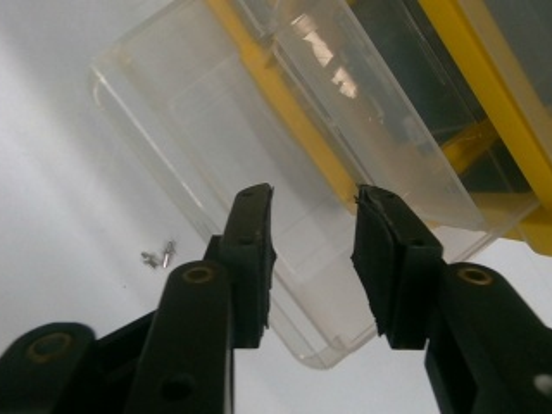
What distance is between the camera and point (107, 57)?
0.289 metres

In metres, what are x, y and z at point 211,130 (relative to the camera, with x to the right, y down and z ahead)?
(-0.052, -0.062, 0.304)

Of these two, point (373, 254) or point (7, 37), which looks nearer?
point (373, 254)

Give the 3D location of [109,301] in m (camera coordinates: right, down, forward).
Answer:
(-0.132, 0.075, 0.299)

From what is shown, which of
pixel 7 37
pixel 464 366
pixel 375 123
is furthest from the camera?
pixel 7 37

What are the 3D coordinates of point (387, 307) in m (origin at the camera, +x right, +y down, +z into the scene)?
(0.025, 0.022, 0.082)

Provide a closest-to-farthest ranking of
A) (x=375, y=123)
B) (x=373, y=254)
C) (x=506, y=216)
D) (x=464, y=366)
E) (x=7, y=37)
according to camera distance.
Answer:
1. (x=464, y=366)
2. (x=373, y=254)
3. (x=506, y=216)
4. (x=375, y=123)
5. (x=7, y=37)

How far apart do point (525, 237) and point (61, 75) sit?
314 mm

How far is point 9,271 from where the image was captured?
286 mm

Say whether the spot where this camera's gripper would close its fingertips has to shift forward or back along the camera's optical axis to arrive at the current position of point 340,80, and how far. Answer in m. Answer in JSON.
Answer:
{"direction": "forward", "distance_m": 0.077}

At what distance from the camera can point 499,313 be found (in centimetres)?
6.0

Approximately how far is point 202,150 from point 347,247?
14.8 cm

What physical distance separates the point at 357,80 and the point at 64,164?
0.754ft

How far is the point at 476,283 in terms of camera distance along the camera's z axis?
0.223 feet

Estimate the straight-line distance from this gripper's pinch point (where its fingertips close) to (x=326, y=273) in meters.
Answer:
0.224

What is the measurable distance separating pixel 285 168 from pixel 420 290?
9.63 inches

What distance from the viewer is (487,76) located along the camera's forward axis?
107mm

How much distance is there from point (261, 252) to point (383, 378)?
318mm

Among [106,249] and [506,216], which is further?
[106,249]

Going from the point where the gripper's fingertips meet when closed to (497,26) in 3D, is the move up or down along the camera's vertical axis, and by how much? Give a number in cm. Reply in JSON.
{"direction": "up", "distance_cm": 5.7}

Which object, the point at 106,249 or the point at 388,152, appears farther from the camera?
the point at 106,249

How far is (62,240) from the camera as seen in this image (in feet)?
0.955

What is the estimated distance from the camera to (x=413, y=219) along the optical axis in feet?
0.285

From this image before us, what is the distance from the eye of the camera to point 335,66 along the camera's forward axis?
0.186 meters

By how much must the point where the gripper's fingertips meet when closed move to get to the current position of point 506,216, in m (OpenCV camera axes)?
(0.069, -0.003, 0.016)

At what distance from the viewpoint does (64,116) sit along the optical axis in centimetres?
28.7

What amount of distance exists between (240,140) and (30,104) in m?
0.159
